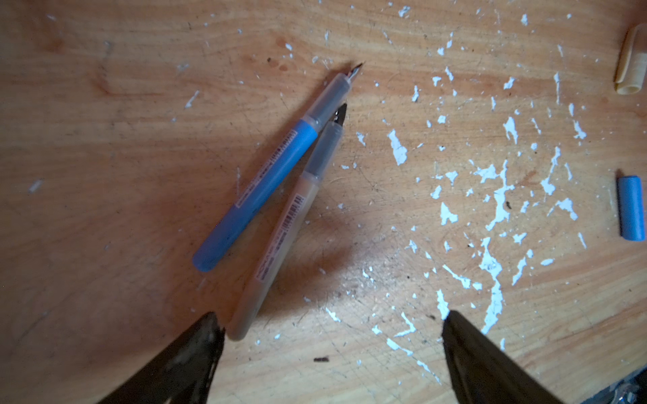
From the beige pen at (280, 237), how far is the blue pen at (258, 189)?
0.024 m.
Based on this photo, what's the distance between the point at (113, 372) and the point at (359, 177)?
0.144 m.
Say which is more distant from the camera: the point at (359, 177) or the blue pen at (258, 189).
The point at (359, 177).
